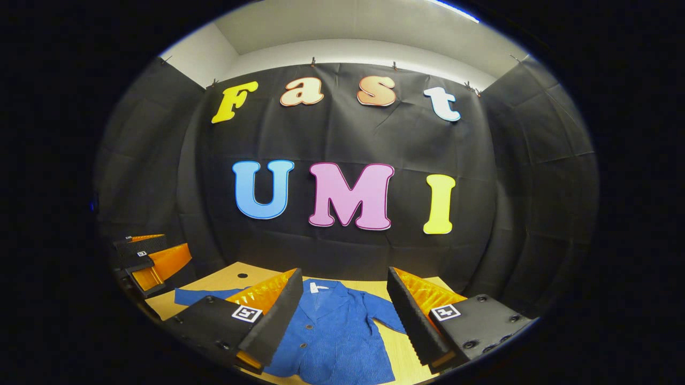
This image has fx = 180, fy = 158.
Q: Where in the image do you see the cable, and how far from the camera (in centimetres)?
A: not in this picture
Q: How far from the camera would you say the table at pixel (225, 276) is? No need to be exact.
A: 61 centimeters
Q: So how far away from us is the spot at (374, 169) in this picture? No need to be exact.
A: 73 centimeters
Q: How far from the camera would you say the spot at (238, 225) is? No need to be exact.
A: 77 centimeters
